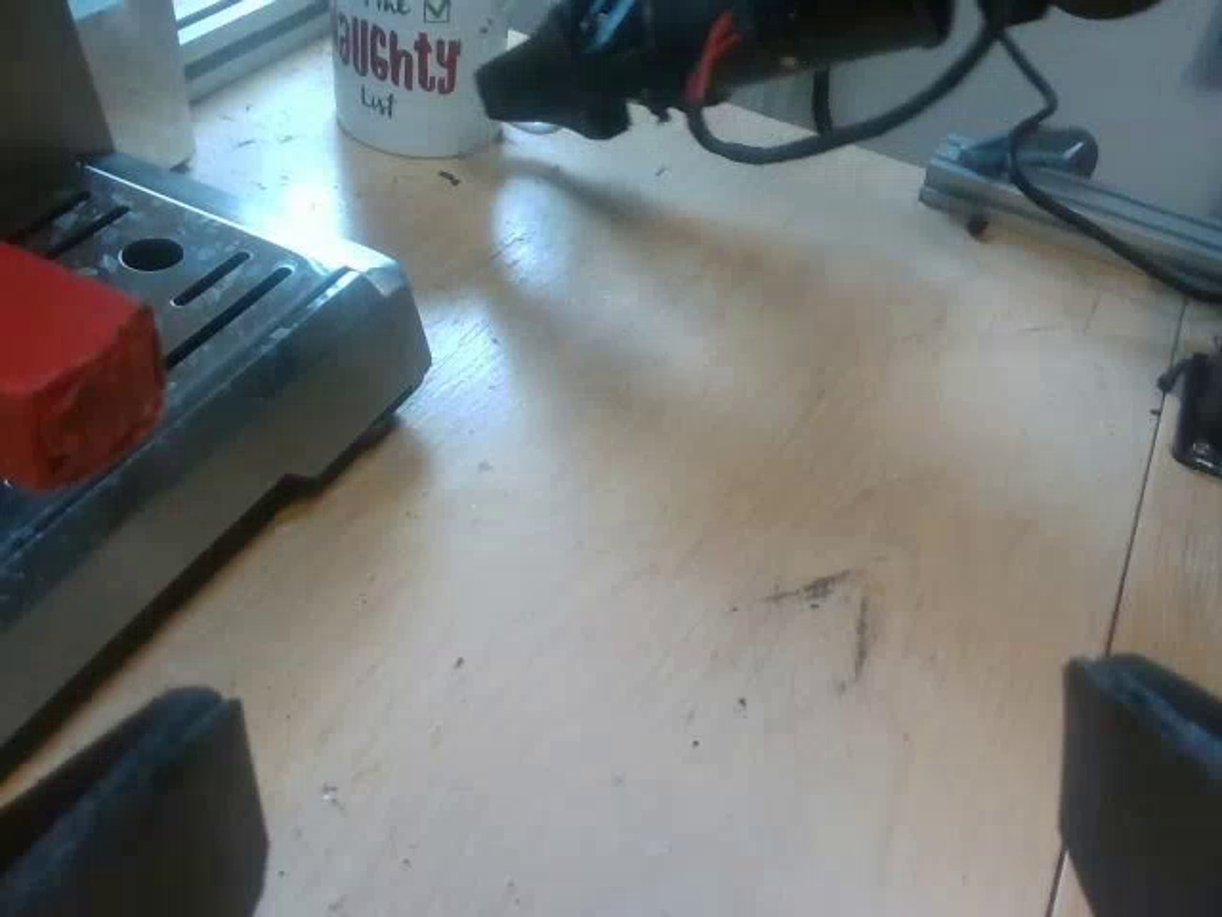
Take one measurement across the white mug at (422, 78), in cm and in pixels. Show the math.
True size ~ 6.4 cm
Edge pixels: (335, 78), (472, 78)
Size in the image = 472 - 335 = 137 px
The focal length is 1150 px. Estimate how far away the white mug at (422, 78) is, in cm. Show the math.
Distance from the camera = focal length * true size / size in the image = 1150 * 6.4 / 137 = 53.7 cm
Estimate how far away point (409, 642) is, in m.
0.340
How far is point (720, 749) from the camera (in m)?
0.327
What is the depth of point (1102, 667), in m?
0.111
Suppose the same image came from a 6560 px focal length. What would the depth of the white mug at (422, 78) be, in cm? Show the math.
Distance from the camera = focal length * true size / size in the image = 6560 * 6.4 / 137 = 306.5 cm
